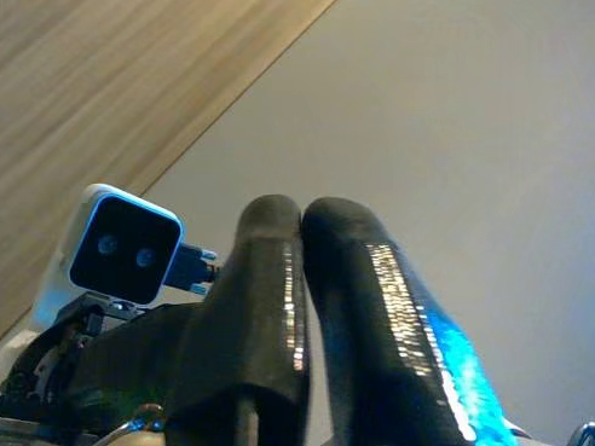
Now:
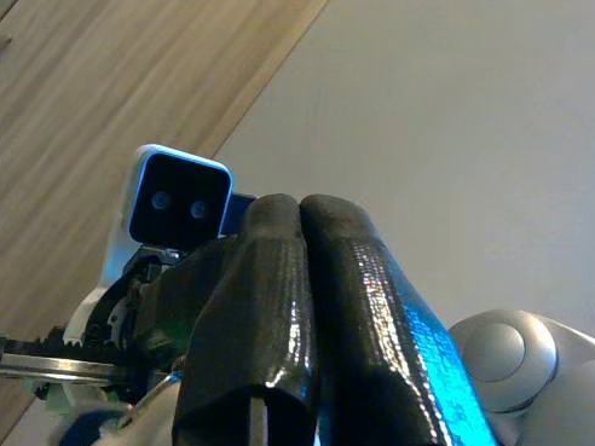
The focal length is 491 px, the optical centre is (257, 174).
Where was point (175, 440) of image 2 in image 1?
on the gripper
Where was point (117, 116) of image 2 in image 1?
[54, 135]
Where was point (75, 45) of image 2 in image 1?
[20, 56]
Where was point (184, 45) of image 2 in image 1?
[134, 74]
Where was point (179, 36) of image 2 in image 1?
[130, 65]
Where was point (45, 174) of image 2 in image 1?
out of view
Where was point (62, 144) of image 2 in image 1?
out of view
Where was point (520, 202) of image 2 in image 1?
[436, 268]
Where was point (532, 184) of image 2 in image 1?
[448, 252]
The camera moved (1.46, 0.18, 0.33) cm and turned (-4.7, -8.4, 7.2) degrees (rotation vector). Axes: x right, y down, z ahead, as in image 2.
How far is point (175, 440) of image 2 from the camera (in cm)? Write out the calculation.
In image 1: it moves with the camera, so can't triangulate
Depth by eye ≈ 6.5 cm
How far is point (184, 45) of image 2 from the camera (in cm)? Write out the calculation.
In image 1: (134, 74)
Lens distortion: small
Without the rotation = (134, 74) rotated by (4.7, 8.4, -7.2) degrees = (193, 46)
Disparity in x = 193 - 184 = 9 px, too small to triangulate
Depth by eye ≈ 91.4 cm
